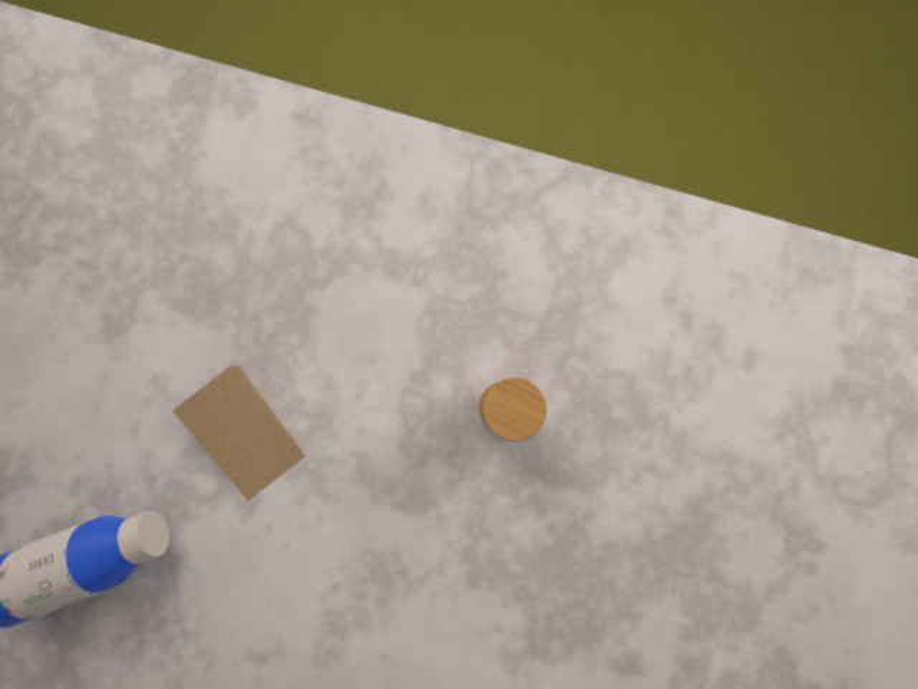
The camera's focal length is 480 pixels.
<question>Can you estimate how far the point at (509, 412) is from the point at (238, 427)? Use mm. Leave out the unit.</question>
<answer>197</answer>
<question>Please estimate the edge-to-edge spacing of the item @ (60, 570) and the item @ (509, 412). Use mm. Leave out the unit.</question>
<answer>229</answer>
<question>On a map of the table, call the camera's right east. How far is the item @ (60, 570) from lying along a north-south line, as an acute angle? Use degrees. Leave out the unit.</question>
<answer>71</answer>
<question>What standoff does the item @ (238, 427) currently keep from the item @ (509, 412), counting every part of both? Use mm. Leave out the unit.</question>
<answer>128</answer>
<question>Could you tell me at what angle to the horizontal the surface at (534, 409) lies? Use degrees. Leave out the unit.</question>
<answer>0</answer>
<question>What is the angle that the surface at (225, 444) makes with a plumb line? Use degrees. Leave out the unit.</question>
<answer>81</answer>
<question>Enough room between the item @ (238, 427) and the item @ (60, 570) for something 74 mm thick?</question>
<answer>no</answer>
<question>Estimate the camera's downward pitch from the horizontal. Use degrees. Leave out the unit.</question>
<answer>83</answer>
